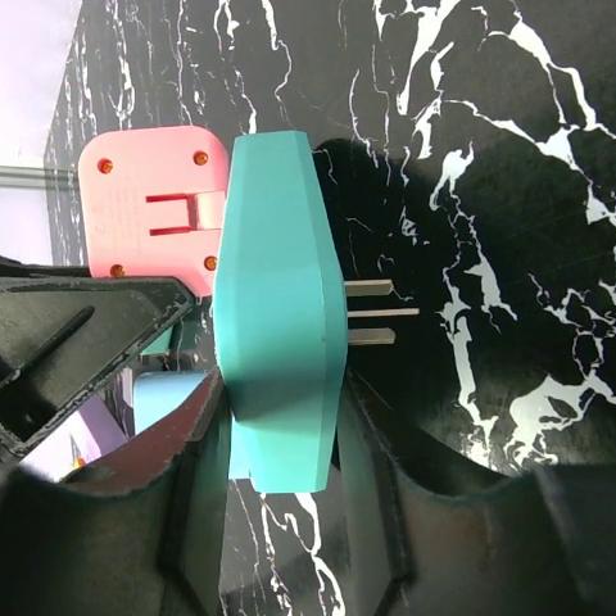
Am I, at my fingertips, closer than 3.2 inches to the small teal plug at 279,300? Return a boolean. true
